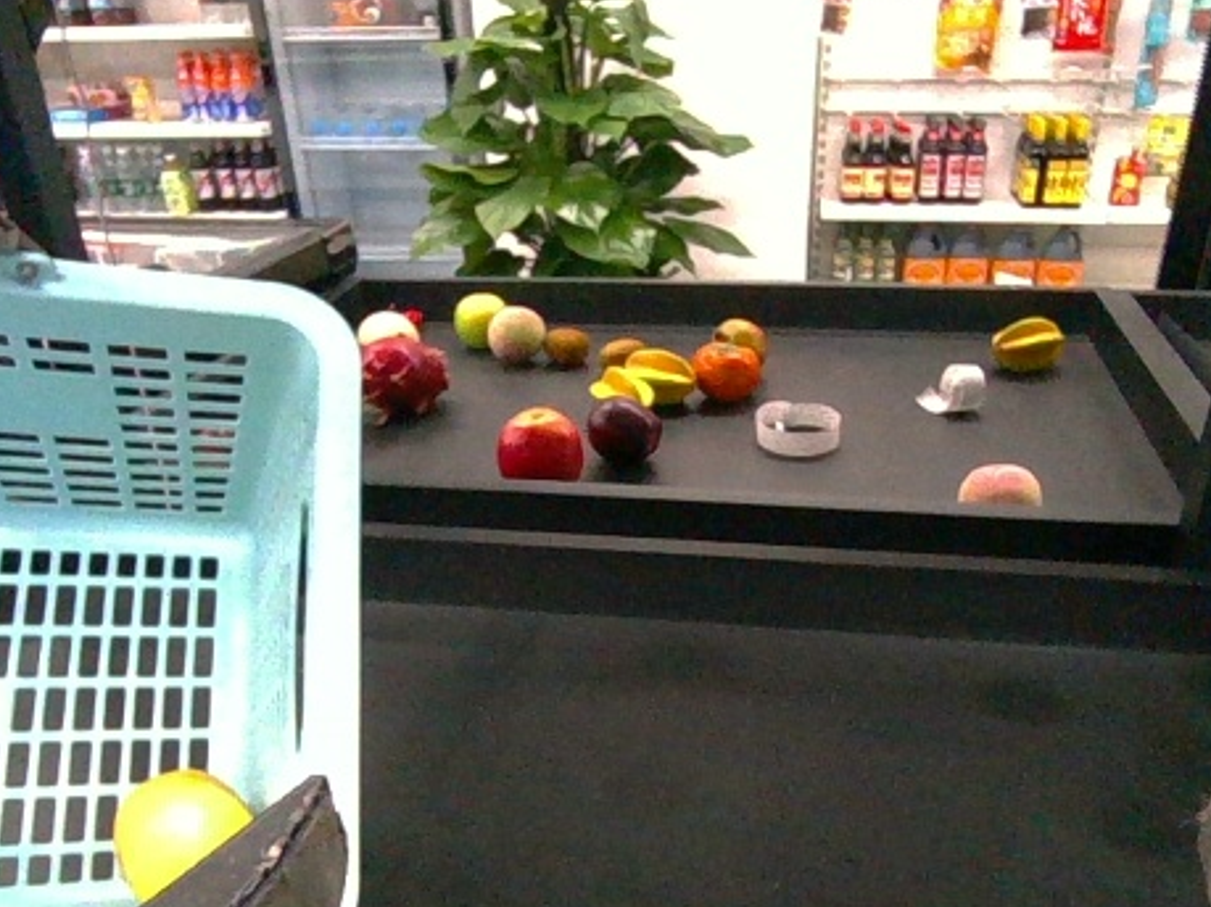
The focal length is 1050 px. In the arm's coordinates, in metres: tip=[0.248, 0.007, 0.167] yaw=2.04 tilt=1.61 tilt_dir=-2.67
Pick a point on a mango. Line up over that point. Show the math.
Mango: at (180, 829)
Spot straight below the gripper: below the image
Error right in the image ≈ -0.219 m
Error up in the image ≈ 0.256 m
Image right, in the arm's axes = (cos(yaw), sin(yaw)) = (cos(2.04), sin(2.04)) = (-0.452, 0.892)
Image up, in the arm's axes = (-sin(yaw), cos(yaw)) = (-0.892, -0.452)
Move = error right × image right + error up × image up = -0.219 × (-0.452, 0.892) + 0.256 × (-0.892, -0.452) = (-0.129, -0.311) m
Target = tip + move = (0.248, 0.007) + (-0.129, -0.311) = (0.119, -0.304) m
Distance to move = √((-0.129)² + (-0.311)²) = 0.337 m
Already lined up (within 0.02 m)? 0.337 ≥ 0.02, so no
